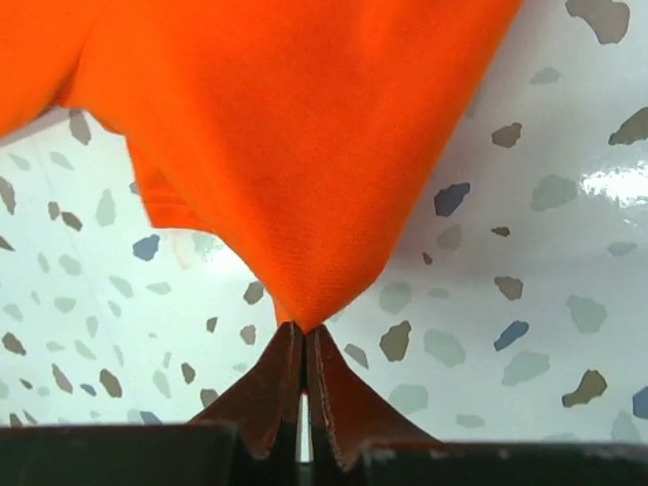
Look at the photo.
In this image, the depth of the spot at (514,41) is roughly 17.7 centimeters.
The scene depth at the spot at (539,206) is 18.9 centimeters.
Between the spot at (177,259) and the spot at (544,200), the one that lies farther from the camera is the spot at (177,259).
From the viewpoint of this photo, the orange t-shirt near (271,70) is 20.6 centimeters away.
The distance from the camera to the spot at (259,463) comes out to 4.3 centimeters.
